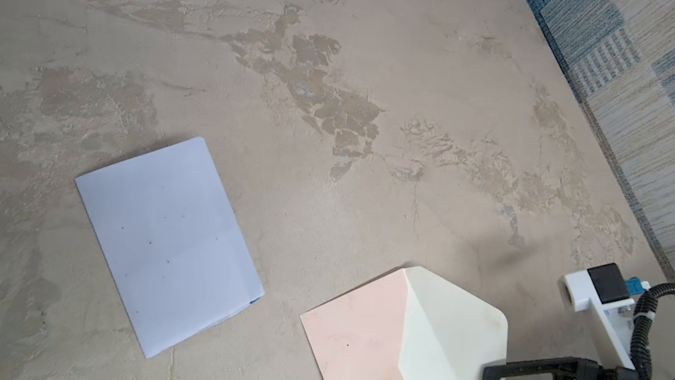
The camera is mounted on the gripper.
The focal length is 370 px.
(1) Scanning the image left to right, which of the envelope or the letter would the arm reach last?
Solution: The envelope
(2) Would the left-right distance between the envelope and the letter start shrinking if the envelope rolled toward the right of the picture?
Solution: No
